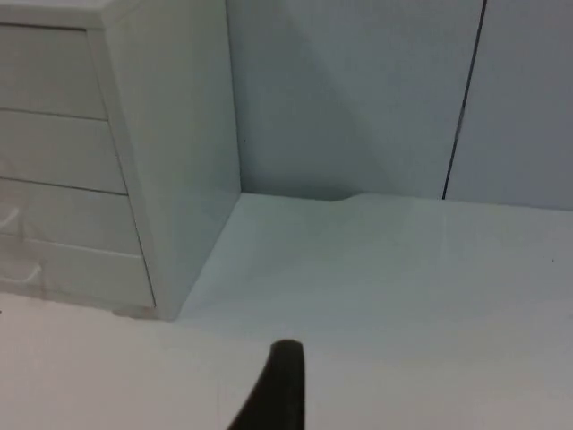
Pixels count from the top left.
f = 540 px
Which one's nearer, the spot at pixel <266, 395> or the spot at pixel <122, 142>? spot at pixel <266, 395>
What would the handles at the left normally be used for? They are for pulling the drawers open and pushing them shut.
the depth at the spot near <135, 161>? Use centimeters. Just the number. 47.4
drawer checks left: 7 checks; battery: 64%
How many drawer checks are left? 7 checks
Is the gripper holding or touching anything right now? No, the gripper doesn't appear to be holding or touching anything.
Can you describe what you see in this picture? A pale set of drawers stands at the left on a white surface in front of a grey panelled backdrop, with a dark gripper tip at the bottom.
